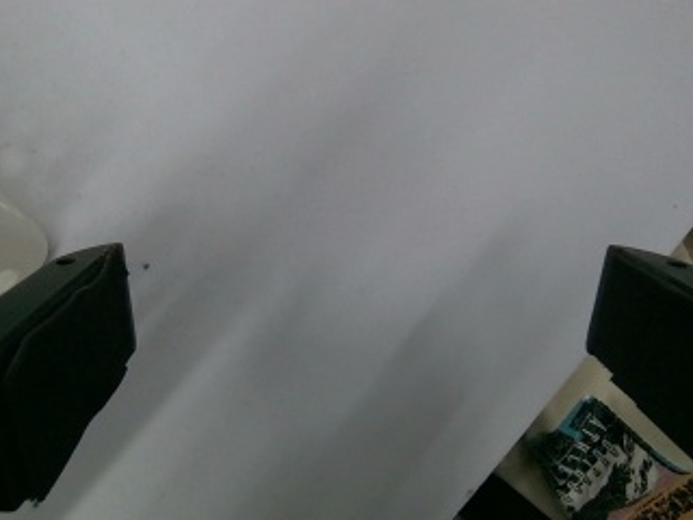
the surface at (x=375, y=284) → the surface at (x=574, y=362) length - 5.7 cm.
the surface at (x=111, y=183) camera depth - 13.3 cm.
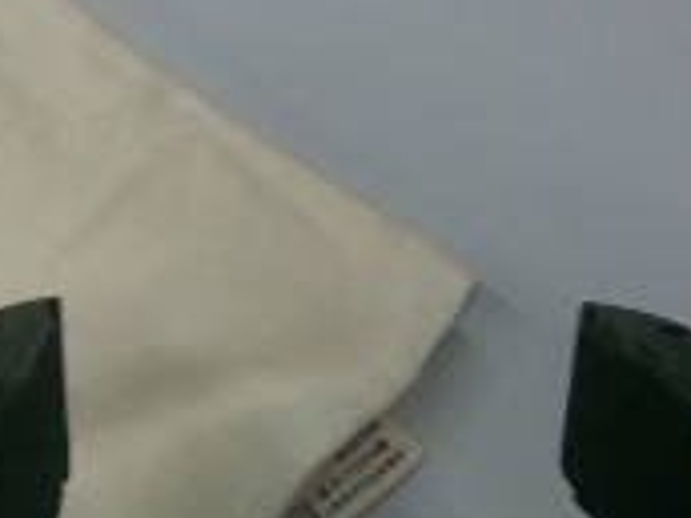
the surface at (x=206, y=483) → the surface at (x=612, y=206) length - 8.7 cm.
the surface at (x=612, y=206) camera depth - 16.3 cm.
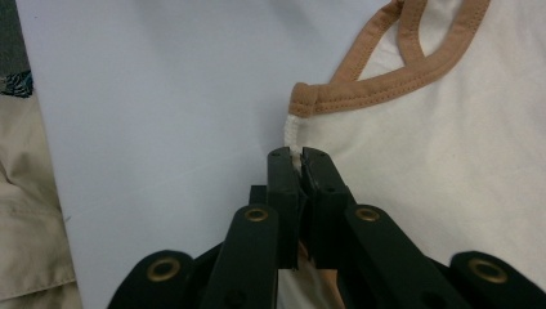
the surface at (x=68, y=143) → the surface at (x=90, y=97) length - 2.3 cm.
the surface at (x=68, y=143) camera depth - 11.5 cm.
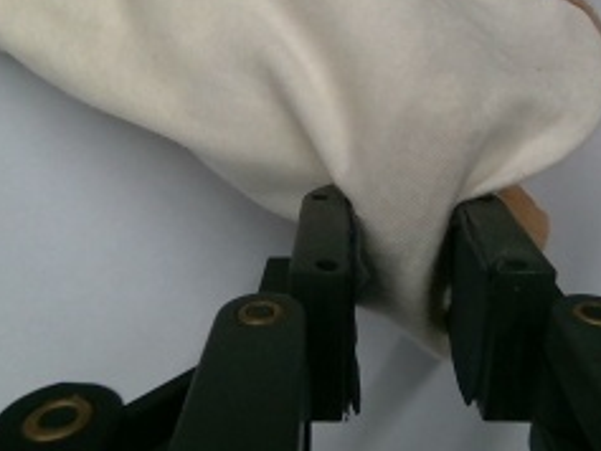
the surface at (x=138, y=1) → the surface at (x=201, y=112) length - 3.3 cm.
the surface at (x=264, y=13) camera depth - 11.1 cm.
